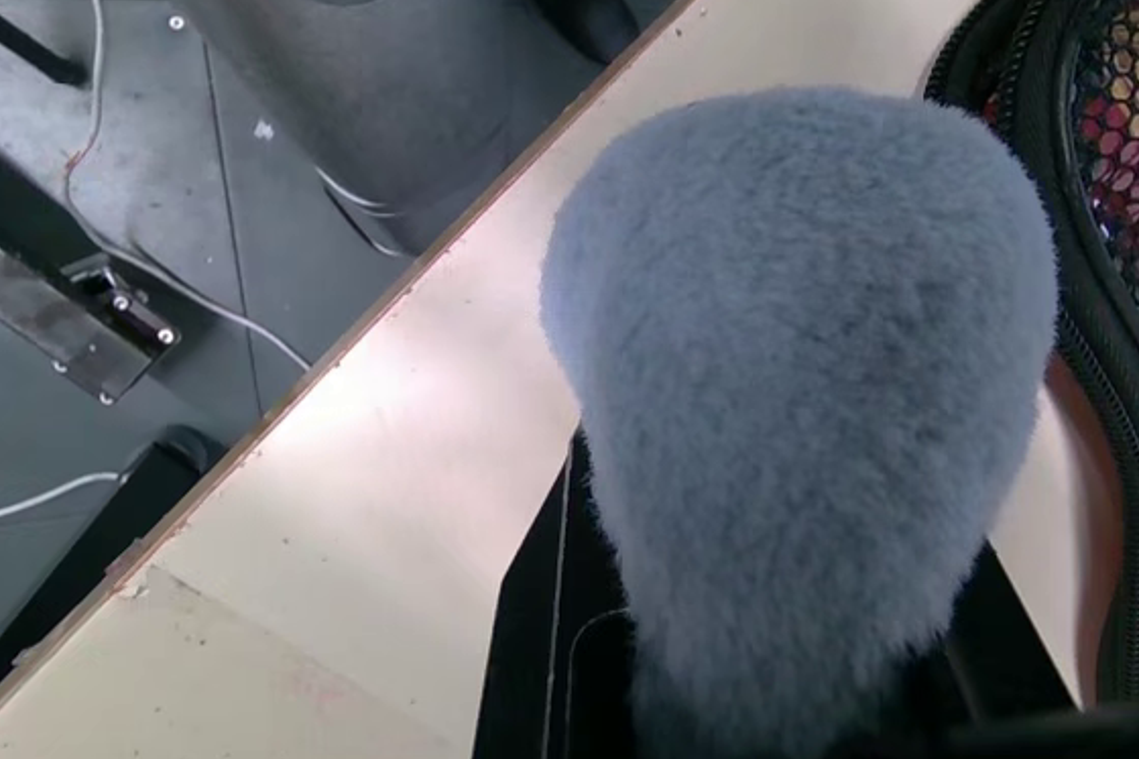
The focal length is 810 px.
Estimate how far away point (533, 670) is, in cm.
6.2
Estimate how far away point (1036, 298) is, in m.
0.061
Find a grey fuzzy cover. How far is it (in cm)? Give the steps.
Location: (800, 283)
Opposite edges: (754, 94), (891, 687)
Span in the image = √((891 − 754)² + (687 − 94)²) = 609 px
Physical span ≈ 4.7 cm
Depth = focal length × physical span / span in the image = 810 × 4.7 / 609 = 6.3 cm
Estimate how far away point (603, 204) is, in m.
0.066
